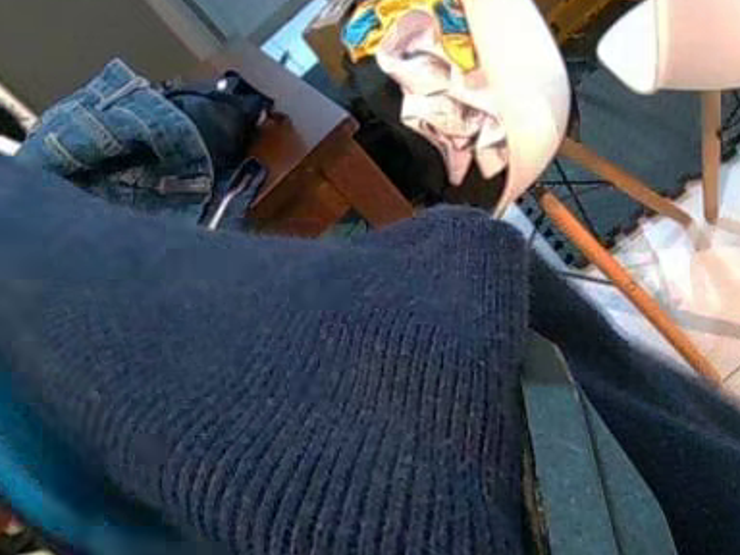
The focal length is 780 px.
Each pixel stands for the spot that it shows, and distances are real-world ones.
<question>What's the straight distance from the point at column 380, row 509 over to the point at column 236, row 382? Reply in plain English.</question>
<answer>Roughly 2.6 centimetres in a straight line.</answer>
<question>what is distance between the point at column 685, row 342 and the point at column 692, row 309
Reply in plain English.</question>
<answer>Best guess: 17.1 centimetres.</answer>
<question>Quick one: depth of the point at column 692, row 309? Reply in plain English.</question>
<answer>About 117.6 centimetres.</answer>
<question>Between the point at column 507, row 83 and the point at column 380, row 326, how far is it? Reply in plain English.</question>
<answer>Roughly 82.3 centimetres in a straight line.</answer>
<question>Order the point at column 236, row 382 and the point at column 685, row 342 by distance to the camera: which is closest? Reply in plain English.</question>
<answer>The point at column 236, row 382 sits closer.</answer>
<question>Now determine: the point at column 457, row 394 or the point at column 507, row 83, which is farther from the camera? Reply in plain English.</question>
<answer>The point at column 507, row 83 sits farther back.</answer>
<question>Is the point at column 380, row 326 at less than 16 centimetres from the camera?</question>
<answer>Yes</answer>
